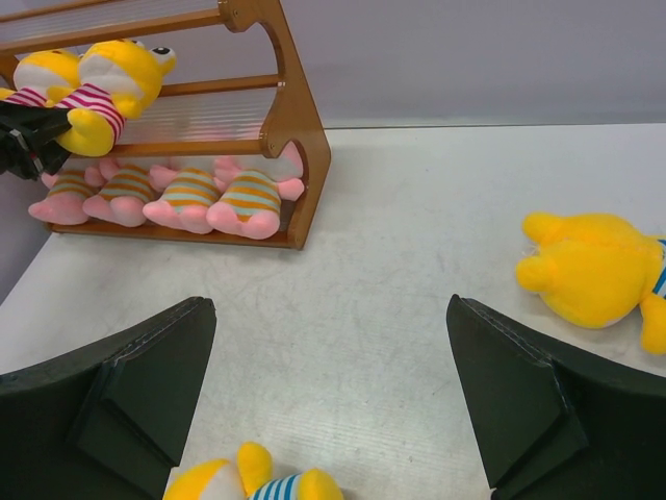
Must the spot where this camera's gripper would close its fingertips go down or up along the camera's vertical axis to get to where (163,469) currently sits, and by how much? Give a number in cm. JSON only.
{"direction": "down", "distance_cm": 4.0}

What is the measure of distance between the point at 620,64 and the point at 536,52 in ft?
0.34

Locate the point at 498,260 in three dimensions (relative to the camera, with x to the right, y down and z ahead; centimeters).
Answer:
(20.2, 1.5, 49.1)

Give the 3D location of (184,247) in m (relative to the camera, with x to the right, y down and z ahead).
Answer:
(-0.228, -0.002, 0.639)

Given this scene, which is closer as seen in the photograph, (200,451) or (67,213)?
(200,451)

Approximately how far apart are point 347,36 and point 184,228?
1.199 feet

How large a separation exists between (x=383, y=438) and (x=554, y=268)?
0.790 feet

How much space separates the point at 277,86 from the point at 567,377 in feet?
1.76

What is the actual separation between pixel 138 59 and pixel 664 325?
0.66 m

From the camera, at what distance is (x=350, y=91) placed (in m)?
0.67

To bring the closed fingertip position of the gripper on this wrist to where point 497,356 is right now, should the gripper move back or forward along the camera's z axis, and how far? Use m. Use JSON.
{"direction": "back", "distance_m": 0.042}

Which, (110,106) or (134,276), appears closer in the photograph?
(110,106)

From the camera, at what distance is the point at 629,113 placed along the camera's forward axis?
1.877ft

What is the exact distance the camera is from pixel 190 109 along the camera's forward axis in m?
0.58

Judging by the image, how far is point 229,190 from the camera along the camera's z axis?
549mm

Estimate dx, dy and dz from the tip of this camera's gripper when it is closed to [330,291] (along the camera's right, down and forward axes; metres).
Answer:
(0.002, 0.036, 0.379)

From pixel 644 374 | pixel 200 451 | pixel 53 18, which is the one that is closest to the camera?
pixel 644 374

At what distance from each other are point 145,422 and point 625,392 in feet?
0.32

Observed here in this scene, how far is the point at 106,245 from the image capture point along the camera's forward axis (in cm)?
69.0

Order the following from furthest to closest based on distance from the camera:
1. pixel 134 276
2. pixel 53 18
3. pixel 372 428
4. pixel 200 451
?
1. pixel 134 276
2. pixel 53 18
3. pixel 200 451
4. pixel 372 428

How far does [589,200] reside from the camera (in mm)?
505

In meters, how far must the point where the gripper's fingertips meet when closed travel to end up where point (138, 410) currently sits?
0.07

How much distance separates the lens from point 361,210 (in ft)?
1.93

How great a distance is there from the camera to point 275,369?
0.49m

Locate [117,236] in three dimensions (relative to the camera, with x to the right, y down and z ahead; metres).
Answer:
(-0.364, -0.020, 0.694)

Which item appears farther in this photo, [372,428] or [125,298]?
[125,298]

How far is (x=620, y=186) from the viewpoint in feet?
1.65
